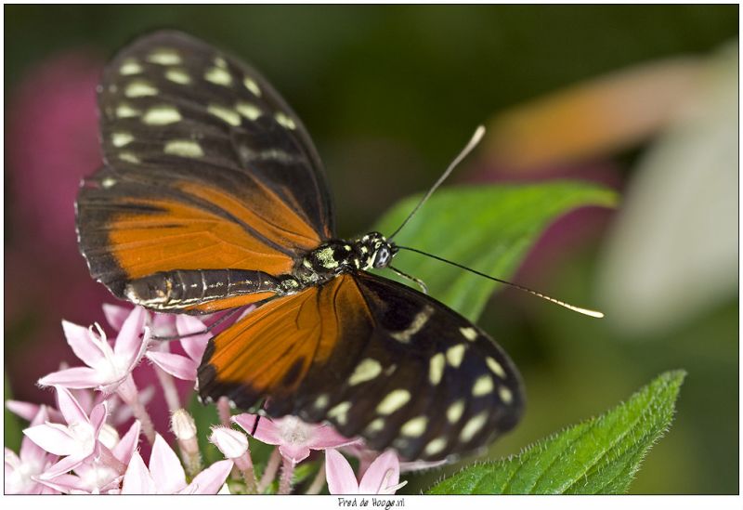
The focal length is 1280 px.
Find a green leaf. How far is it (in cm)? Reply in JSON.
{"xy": [580, 452], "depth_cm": 15.0}
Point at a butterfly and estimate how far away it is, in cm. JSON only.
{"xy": [277, 255], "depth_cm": 16.5}
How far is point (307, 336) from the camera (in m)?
0.143
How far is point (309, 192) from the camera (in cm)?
17.0
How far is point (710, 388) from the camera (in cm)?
24.6
